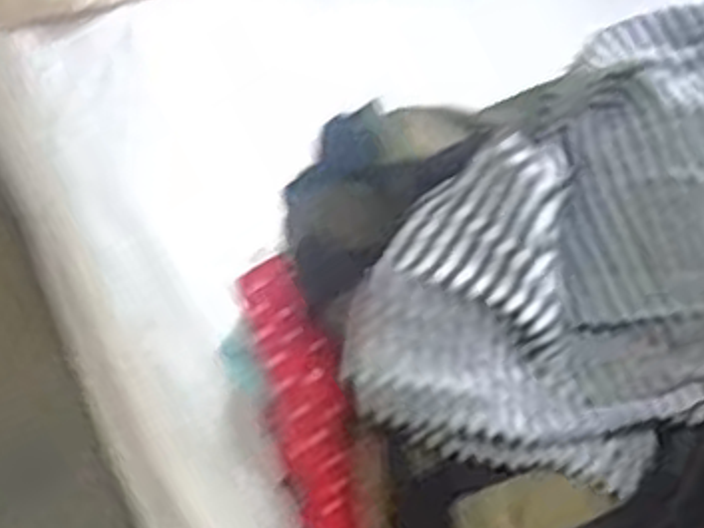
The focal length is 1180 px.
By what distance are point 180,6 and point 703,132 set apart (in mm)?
503

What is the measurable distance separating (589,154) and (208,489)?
0.978ft

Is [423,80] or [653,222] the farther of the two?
[423,80]

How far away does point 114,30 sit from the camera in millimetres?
804

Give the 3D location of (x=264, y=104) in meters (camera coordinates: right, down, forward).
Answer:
(-0.055, -0.101, 0.771)

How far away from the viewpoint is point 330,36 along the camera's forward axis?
80.1cm

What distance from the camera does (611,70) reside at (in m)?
0.42

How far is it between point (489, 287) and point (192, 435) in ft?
0.98

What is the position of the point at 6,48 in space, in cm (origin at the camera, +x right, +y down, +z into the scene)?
(-22.6, -14.1, 81.3)

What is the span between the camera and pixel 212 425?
2.056ft

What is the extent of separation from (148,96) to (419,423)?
454 mm

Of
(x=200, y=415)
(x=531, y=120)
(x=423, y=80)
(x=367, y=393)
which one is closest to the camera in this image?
(x=367, y=393)

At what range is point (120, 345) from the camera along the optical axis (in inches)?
27.57

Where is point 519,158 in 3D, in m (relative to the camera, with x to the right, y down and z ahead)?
(0.054, -0.034, 0.381)

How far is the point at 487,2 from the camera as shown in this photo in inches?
31.25

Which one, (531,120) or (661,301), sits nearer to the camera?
(661,301)

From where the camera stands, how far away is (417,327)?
373 mm

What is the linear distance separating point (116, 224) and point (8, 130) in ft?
0.52

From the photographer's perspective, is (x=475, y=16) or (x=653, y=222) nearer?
(x=653, y=222)

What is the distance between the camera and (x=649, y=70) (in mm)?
421

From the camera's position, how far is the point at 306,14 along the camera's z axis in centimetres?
81.6

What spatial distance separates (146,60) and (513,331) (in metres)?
0.48

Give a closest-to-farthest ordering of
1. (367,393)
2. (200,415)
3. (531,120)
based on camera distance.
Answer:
1. (367,393)
2. (531,120)
3. (200,415)
